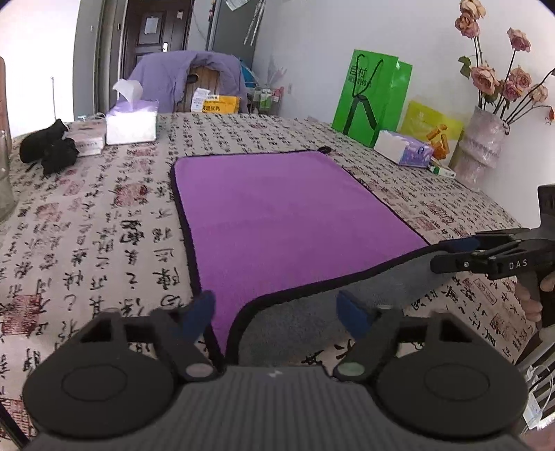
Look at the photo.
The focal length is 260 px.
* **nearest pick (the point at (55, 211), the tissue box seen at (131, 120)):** the point at (55, 211)
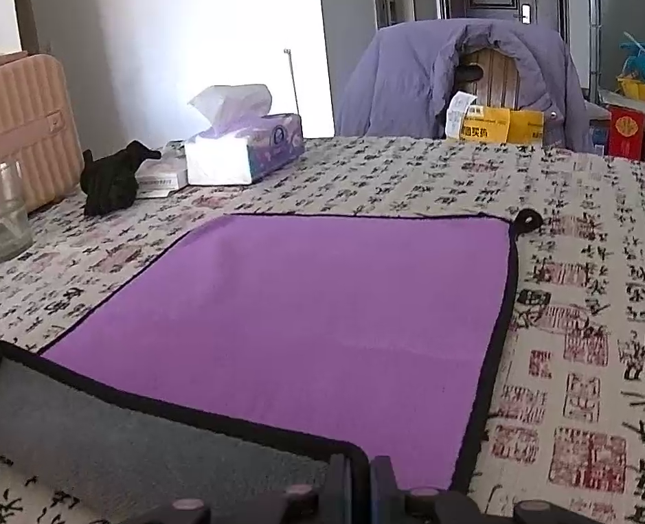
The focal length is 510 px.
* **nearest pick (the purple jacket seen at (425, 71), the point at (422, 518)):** the point at (422, 518)
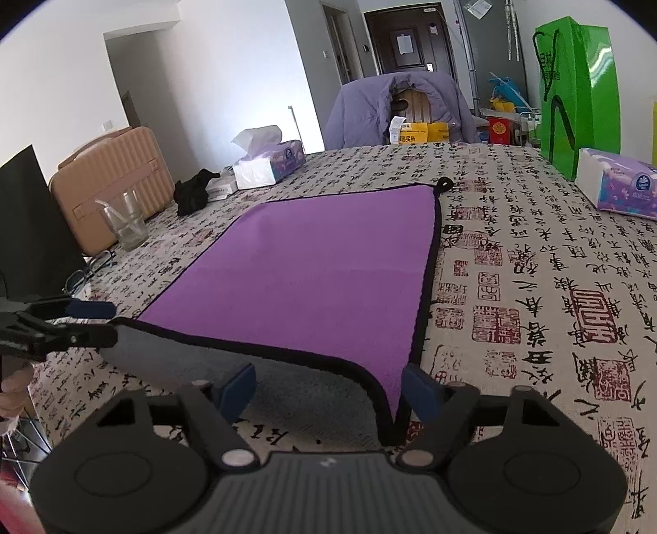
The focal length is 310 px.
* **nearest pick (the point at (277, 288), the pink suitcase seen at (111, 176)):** the point at (277, 288)
